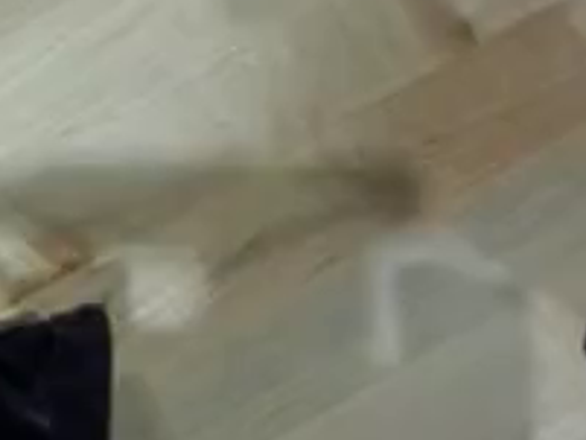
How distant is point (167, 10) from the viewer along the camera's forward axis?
1.325 ft

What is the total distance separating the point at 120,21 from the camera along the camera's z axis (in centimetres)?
40.1

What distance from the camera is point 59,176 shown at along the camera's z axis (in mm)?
393

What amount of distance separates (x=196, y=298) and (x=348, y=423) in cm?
7.3

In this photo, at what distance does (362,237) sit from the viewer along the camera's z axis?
409 millimetres

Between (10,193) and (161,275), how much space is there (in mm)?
65

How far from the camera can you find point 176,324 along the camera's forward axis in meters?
0.396

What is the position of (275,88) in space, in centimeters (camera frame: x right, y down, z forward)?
(-0.7, -5.0, 40.8)

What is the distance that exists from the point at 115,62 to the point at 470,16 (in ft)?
0.444

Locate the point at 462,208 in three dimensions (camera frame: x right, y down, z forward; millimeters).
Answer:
(62, -4, 415)

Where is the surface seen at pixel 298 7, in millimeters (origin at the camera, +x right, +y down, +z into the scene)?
(1, -80, 411)

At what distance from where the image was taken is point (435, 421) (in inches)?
16.06

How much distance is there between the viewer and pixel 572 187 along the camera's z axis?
0.422m

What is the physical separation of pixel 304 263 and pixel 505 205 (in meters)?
0.078

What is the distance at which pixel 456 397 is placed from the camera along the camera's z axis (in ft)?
1.344

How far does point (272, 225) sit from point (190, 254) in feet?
0.107

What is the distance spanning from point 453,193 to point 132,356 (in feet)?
0.443

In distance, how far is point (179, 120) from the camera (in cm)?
40.2
